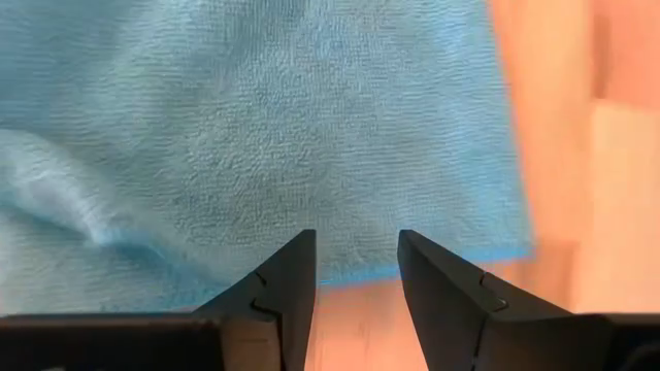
Question: Range to the point at (320,94) in centimeters?
Answer: 13.3cm

Question: does the point at (422,329) sit further than 20cm away from the lens
Answer: no

Question: Judging from the image, how far is the point at (362,302) from the point at (422,329) in centimeters?
Answer: 4.2cm

Question: Tell me the distance between the camera and the point at (487,192). Answer in centimeters.
Answer: 14.2cm

Question: Need to know if the point at (287,331) is further from the camera than the point at (271,191).
Answer: no

Question: How far is the point at (271,191) located from the point at (291,80) in centimeters?
Answer: 4.4cm

Question: What's the distance to the point at (291,80) from the camera position in centimeters?
Answer: 13.1cm

